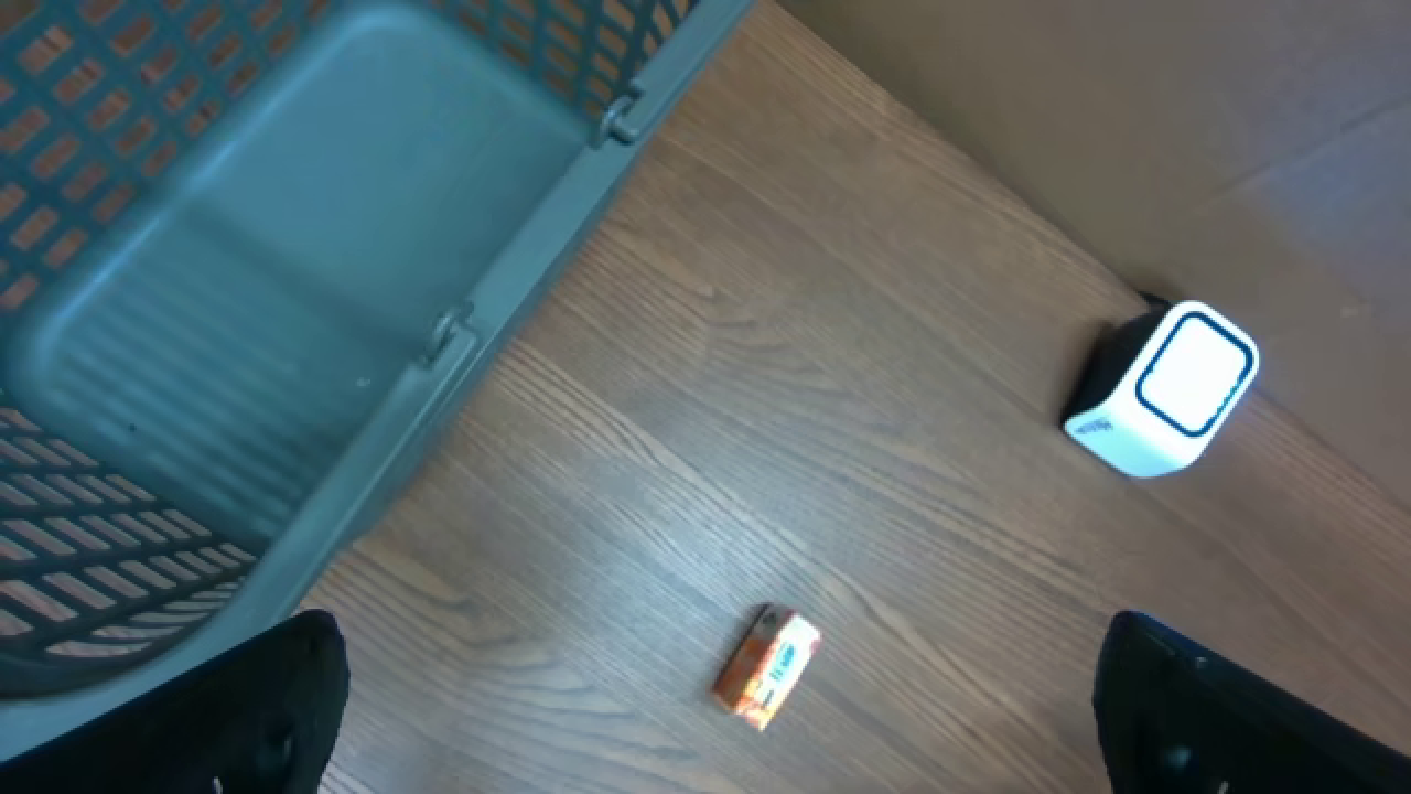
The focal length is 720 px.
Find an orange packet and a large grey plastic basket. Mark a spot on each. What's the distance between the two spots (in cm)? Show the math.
Orange packet: at (772, 658), depth ≈ 46.6 cm
Large grey plastic basket: at (364, 155), depth ≈ 50.0 cm
Gap across the image ≈ 44.3 cm
Depth gap = 50.0 − 46.6 = 3.4 cm
Straight-line distance = √(gap across the image² + depth gap²) = √(44.3² + 3.4²) = 44.4 cm
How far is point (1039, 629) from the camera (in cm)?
56.7
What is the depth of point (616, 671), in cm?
48.5
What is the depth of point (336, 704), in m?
0.092
